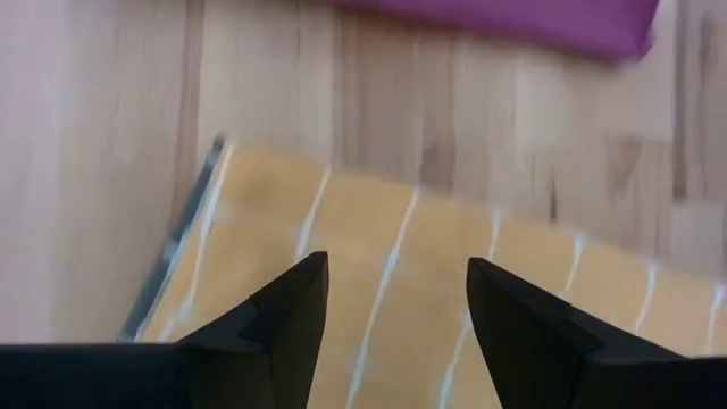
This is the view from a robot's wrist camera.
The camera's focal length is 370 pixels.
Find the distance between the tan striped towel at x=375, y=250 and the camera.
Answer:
About 0.148 metres.
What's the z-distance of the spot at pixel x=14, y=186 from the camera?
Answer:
Somewhere near 0.122 metres.
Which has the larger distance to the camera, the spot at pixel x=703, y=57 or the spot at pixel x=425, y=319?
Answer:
The spot at pixel x=703, y=57, it's more distant.
